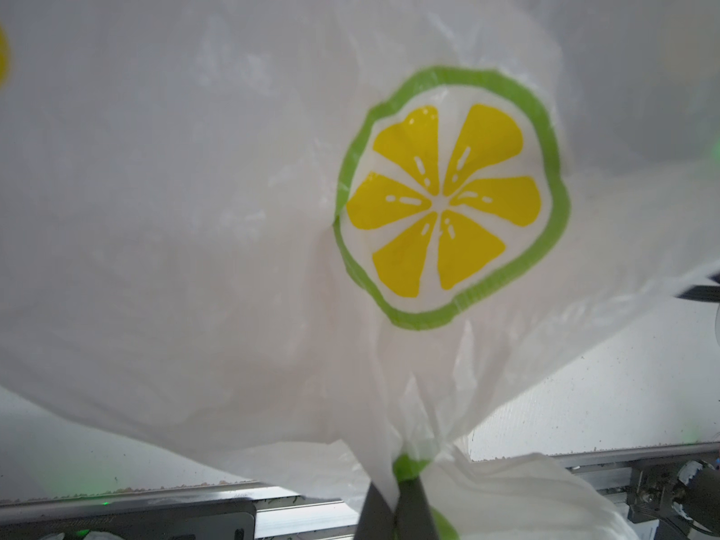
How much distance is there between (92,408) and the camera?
0.18 metres

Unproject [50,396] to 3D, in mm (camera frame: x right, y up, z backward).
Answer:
(-175, -67, -178)

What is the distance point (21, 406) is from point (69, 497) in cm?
6.0

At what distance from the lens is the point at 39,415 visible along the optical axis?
0.19 m

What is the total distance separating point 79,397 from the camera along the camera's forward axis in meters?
0.18

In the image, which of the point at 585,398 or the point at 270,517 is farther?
the point at 585,398

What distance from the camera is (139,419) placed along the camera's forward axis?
7.35 inches

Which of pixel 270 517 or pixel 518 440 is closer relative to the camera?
pixel 270 517

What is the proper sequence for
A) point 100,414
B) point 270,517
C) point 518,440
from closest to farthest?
point 100,414 < point 270,517 < point 518,440

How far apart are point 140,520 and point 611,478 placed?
43.6 centimetres

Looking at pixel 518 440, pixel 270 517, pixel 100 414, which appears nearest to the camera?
pixel 100 414

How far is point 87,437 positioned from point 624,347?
45.6 cm

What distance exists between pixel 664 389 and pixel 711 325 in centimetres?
9.7

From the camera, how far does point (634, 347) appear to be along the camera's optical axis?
0.30 metres

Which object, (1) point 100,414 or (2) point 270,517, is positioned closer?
(1) point 100,414

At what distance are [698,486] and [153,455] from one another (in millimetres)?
536

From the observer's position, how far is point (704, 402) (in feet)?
1.11

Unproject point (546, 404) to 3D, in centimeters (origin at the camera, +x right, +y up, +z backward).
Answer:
(18.0, -12.1, -27.7)

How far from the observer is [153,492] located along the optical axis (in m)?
0.20

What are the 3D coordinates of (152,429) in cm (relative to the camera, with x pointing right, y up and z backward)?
(-12.7, -9.2, -18.7)

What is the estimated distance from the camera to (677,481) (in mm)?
317

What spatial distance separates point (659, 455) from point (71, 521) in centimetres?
54.6

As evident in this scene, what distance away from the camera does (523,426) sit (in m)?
0.27
